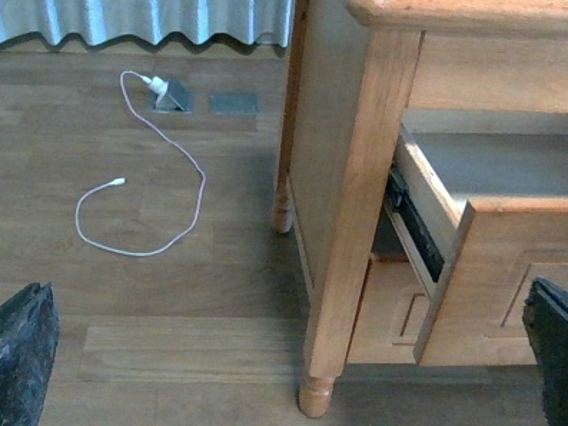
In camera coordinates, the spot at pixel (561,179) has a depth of 23.4 in.
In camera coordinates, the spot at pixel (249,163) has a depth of 46.8 in.
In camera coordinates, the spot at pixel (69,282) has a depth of 34.0 in.
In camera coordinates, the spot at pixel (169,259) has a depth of 36.5 in.
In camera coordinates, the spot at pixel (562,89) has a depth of 17.8 in.
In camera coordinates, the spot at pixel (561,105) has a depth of 18.2 in.
